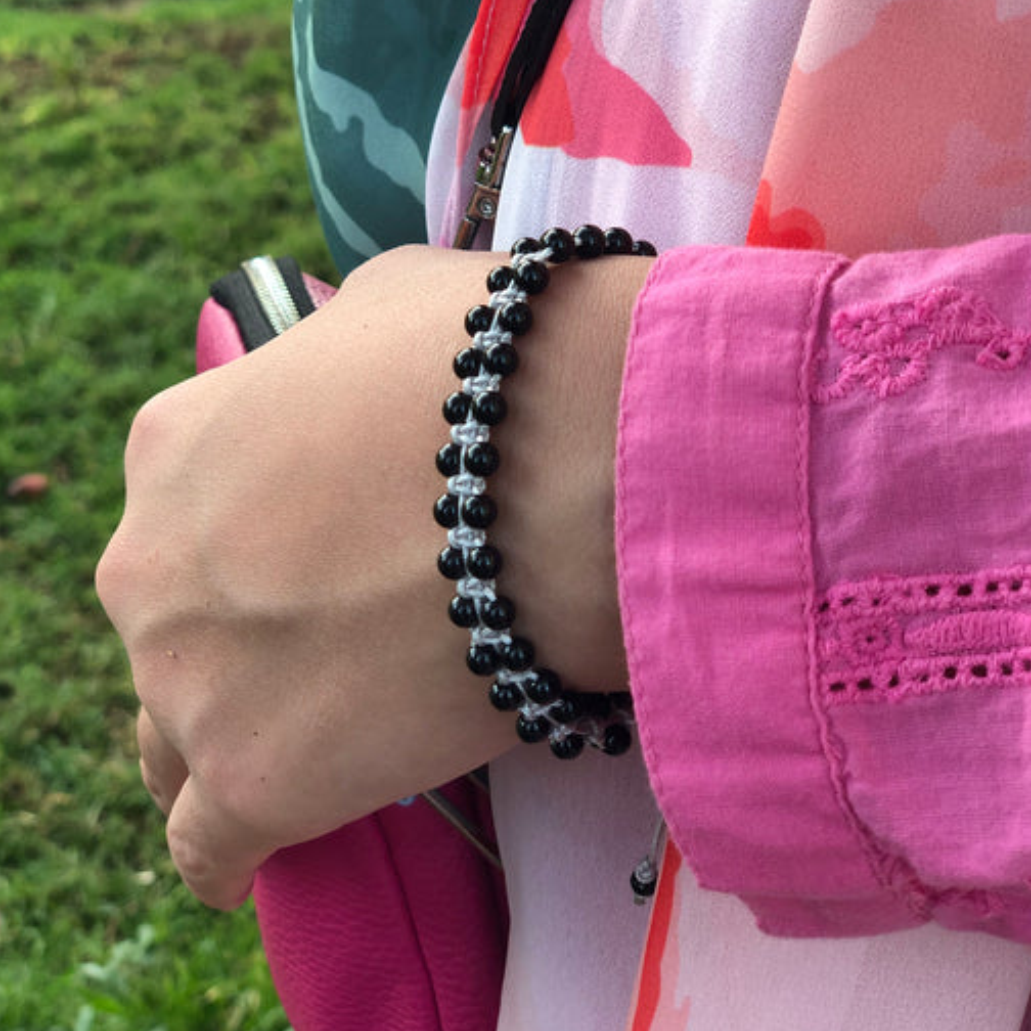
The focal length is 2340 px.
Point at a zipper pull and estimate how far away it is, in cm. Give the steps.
Pixel: (485, 187)
Endpoints: (463, 248), (506, 127)
Apparent span = √((506 - 463)² + (248 - 127)²) = 128 px
Real span ≈ 2.0 cm
Depth = focal length · real span / apparent span = 2340 · 2.0 / 128 = 36.6 cm
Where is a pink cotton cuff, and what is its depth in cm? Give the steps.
Pixel: (739, 592)
Endpoints: (696, 248), (776, 929)
Apparent span = √((776 - 696)² + (929 - 248)²) = 686 px
Real span ≈ 8.7 cm
Depth = focal length · real span / apparent span = 2340 · 8.7 / 686 = 29.7 cm
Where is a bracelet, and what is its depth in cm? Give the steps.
Pixel: (479, 508)
Endpoints: (516, 242), (528, 741)
Apparent span = √((528 - 516)² + (741 - 242)²) = 499 px
Real span ≈ 6.7 cm
Depth = focal length · real span / apparent span = 2340 · 6.7 / 499 = 31.4 cm
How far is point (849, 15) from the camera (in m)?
0.31
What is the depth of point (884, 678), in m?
0.29
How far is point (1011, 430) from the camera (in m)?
0.29
